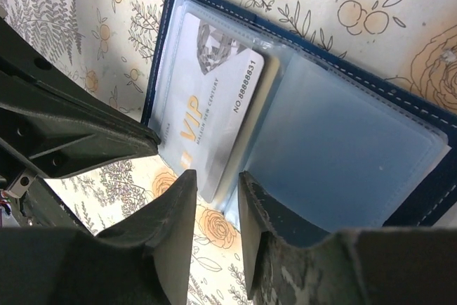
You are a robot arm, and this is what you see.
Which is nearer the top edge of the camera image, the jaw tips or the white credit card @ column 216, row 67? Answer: The white credit card @ column 216, row 67.
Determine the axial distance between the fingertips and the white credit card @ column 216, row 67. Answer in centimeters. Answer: Roughly 3.7 centimeters.
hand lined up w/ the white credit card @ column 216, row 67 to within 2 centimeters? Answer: No.
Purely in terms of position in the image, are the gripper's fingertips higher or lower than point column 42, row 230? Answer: Higher.
